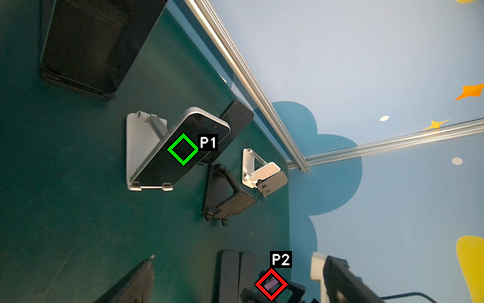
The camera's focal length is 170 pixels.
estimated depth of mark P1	8.5 inches.
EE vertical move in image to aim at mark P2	Down.
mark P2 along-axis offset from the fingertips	3.9 inches.
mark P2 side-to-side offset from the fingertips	2.1 inches to the right.
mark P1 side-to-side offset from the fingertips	2.7 inches to the left.
